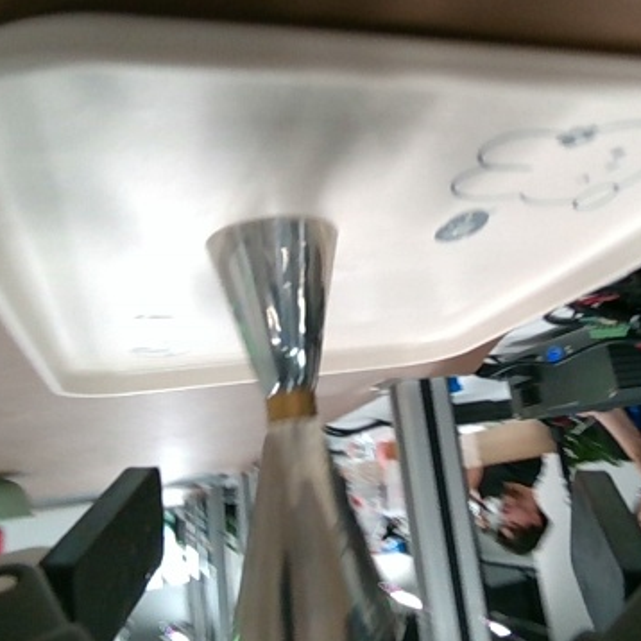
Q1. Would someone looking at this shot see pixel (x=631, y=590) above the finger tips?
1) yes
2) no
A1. 2

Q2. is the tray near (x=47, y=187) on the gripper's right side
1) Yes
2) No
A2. 2

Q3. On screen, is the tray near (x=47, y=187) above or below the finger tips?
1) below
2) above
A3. 2

